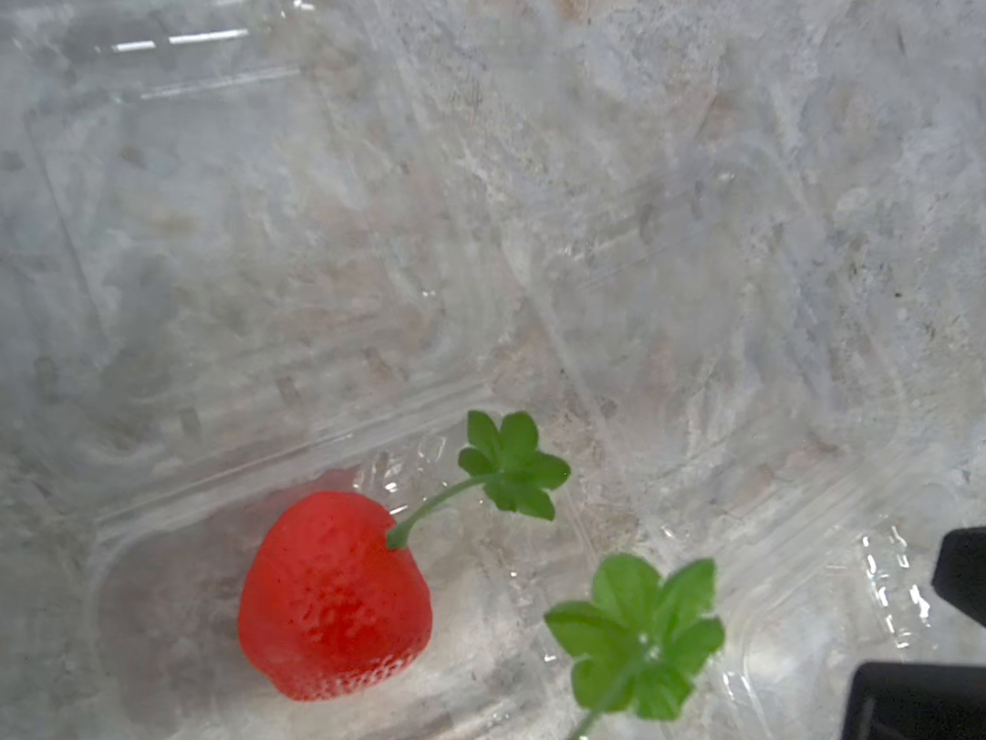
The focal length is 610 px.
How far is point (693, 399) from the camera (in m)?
0.192
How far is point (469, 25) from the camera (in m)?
0.172
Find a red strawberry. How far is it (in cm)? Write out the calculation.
Position in the image: (336, 599)
Opposite edges: (239, 640), (411, 554)
Span in pixels = √((411 - 239)² + (640 - 554)²) = 192 px
Actual span ≈ 4.0 cm
Distance from the camera = focal length × actual span / span in pixels = 610 × 4.0 / 192 = 12.7 cm
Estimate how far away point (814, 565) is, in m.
0.205
